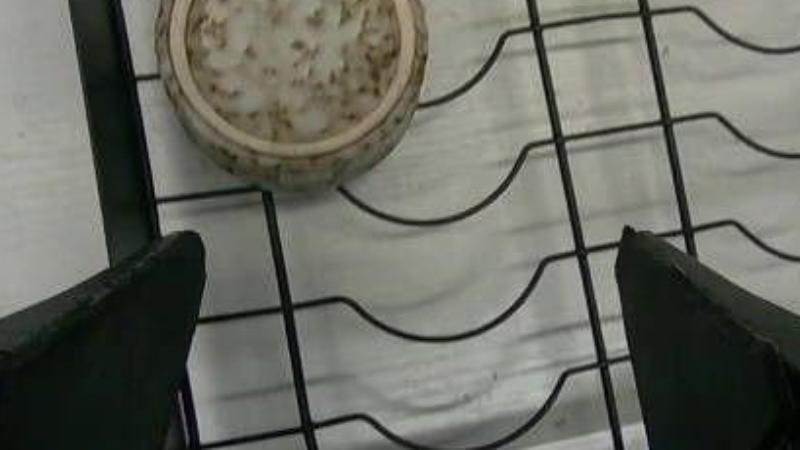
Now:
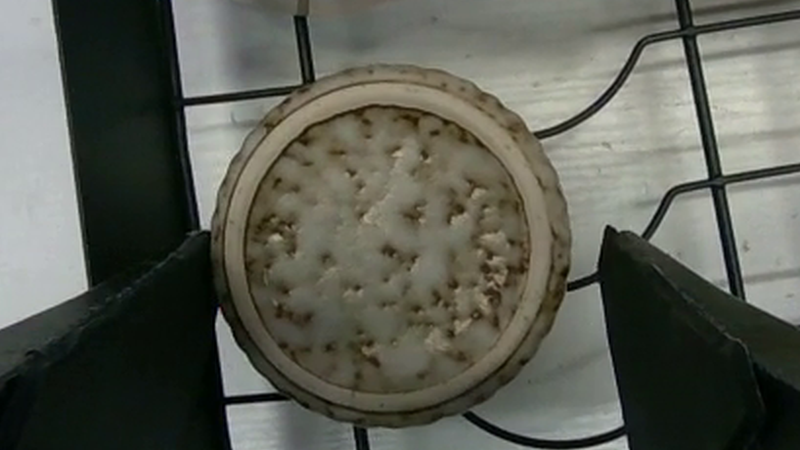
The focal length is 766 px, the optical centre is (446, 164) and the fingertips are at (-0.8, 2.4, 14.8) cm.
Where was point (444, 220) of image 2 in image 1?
[338, 23]
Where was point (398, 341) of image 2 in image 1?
[305, 109]
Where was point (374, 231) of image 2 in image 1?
[285, 32]
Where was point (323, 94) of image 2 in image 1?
out of view
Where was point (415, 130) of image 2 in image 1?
out of view
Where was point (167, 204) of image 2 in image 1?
[107, 30]
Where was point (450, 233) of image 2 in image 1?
[342, 33]
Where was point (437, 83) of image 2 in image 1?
out of view
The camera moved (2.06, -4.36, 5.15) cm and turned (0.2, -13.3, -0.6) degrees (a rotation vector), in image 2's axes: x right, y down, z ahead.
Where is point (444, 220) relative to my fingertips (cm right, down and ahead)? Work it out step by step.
Same point in image 1: (338, 23)
Lens distortion: small
With the camera's turn undone = (338, 23) rotated by (-0.2, 13.3, 0.6) degrees = (518, 26)
Disparity in y = 26 − 220 = -194 px
Pixels from centre = 26 − 164 = -138 px
Depth = (focal length × move down − pixels from centre × move ahead) / disparity = (766 × (-4.36) − (-138) × 5.15) / (-194) = (-3339.76 − (-710.7)) / (-194) = -2629.06 / (-194) = 13.6 cm
Right of the camera = (x − centre x) × depth / focal length = (444 − 446) × 13.6 / 766 = 0.0 cm
Down from the camera = (y − centre y) × depth / focal length = (220 − 164) × 13.6 / 766 = 1.0 cm
Offset = (right, down, depth) − fingertips = (0.0, 1.0, 13.6) − (-0.8, 2.4, 14.8) = (0.8, -1.4, -1.2) cm
Is that point where the fingertips would close? no
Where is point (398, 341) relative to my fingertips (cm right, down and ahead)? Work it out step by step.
Same point in image 1: (305, 109)
Lens distortion: small
With the camera's turn undone = (305, 109) rotated by (-0.2, 13.3, 0.6) degrees = (485, 112)
Disparity in y = 112 − 341 = -229 px
Pixels from centre = 112 − 164 = -52 px
Depth = (focal length × move down − pixels from centre × move ahead) / disparity = (766 × (-4.36) − (-52) × 5.15) / (-229) = (-3339.76 − (-267.8)) / (-229) = -3071.96 / (-229) = 13.4 cm
Right of the camera = (x − centre x) × depth / focal length = (398 − 446) × 13.4 / 766 = -0.8 cm
Down from the camera = (y − centre y) × depth / focal length = (341 − 164) × 13.4 / 766 = 3.1 cm
Offset = (right, down, depth) − fingertips = (-0.8, 3.1, 13.4) − (-0.8, 2.4, 14.8) = (0.0, 0.7, -1.4) cm
Is that point where the fingertips would close? yes
